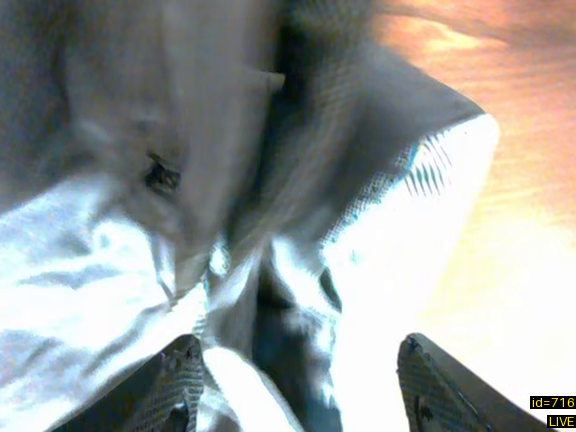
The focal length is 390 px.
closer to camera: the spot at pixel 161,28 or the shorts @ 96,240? the spot at pixel 161,28
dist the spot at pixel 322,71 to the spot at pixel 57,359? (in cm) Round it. 19 cm
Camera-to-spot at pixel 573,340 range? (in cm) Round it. 28 cm
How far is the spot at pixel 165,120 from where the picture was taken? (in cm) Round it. 17 cm
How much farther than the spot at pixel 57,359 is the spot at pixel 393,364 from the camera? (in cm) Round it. 4 cm
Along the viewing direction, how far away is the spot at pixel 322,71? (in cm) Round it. 16 cm
